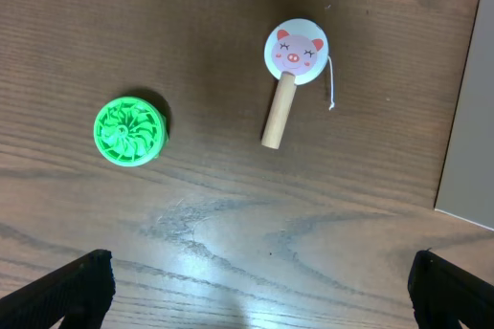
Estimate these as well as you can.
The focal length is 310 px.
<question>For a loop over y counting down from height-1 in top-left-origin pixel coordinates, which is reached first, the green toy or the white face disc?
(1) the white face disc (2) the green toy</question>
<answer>2</answer>
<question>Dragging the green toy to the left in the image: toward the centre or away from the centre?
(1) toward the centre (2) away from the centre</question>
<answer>2</answer>
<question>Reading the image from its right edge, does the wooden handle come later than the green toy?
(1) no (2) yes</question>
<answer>1</answer>
